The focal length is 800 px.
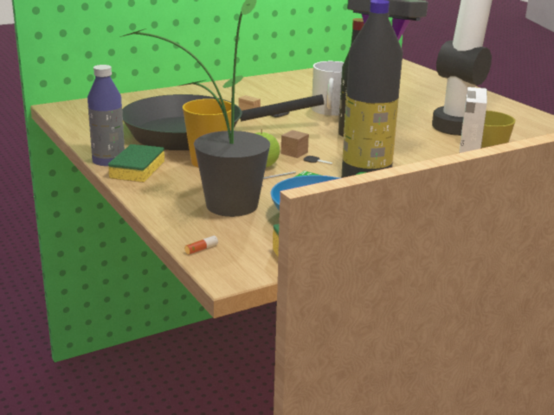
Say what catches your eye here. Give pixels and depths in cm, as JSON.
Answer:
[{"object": "bottle", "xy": [372, 95], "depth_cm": 130.9}, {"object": "sponge", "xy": [136, 162], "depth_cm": 139.1}]

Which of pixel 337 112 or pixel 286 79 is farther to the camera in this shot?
pixel 286 79

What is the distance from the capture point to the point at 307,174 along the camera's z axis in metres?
1.435

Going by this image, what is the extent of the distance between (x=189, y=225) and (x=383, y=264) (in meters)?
0.431

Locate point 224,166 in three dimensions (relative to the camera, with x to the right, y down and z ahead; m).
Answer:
(-0.079, -0.062, 1.219)

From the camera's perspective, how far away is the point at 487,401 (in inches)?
43.39

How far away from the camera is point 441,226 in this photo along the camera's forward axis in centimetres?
91.8

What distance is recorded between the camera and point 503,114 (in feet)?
4.860

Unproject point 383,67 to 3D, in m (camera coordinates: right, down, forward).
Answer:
(0.171, -0.226, 1.289)

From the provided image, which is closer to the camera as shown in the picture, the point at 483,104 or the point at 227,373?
the point at 483,104

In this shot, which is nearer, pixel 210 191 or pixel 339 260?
pixel 339 260

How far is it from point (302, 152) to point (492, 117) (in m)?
0.360

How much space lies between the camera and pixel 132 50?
182.0 cm

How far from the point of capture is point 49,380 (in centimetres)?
196.3

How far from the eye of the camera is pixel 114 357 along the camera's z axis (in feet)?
6.744

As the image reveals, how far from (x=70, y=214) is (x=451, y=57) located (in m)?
0.940

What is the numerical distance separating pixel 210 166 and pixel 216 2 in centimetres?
77.4

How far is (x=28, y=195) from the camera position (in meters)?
2.939
